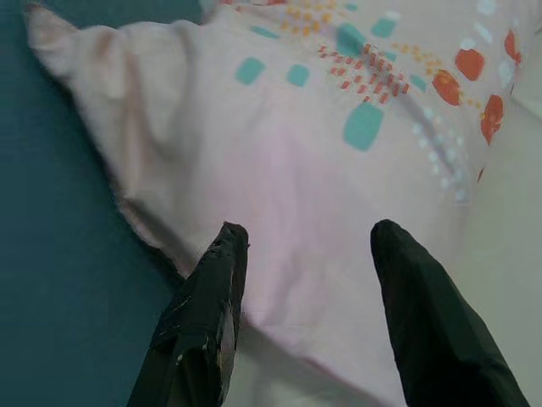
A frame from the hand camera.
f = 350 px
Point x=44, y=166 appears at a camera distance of 9.2 inches.
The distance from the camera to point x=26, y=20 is 9.8 inches.
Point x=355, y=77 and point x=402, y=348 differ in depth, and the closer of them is point x=402, y=348.
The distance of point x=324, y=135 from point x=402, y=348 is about 6.6 inches.
